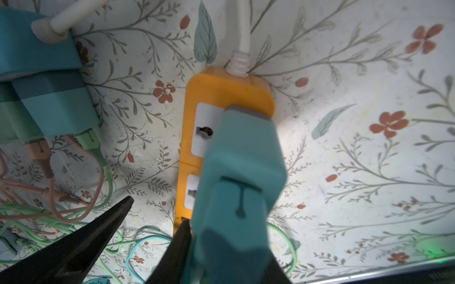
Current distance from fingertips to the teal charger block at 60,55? 6.2 inches
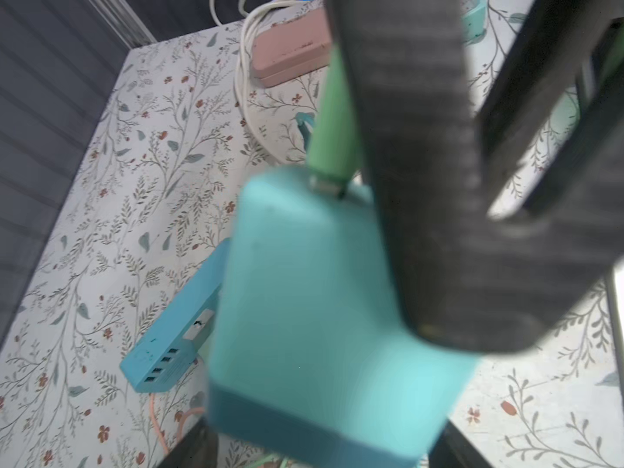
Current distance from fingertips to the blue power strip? 9.3 inches
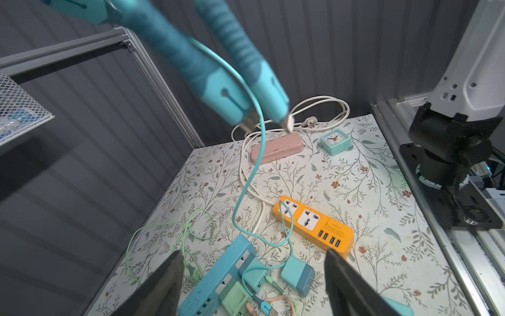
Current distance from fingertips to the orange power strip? 10.9 inches
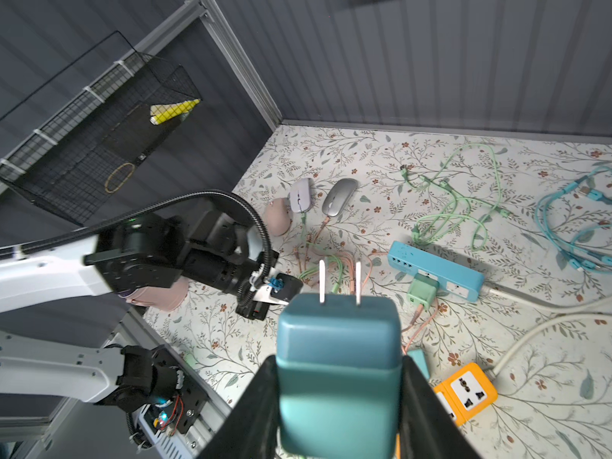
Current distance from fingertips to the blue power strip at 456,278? 14.6 inches
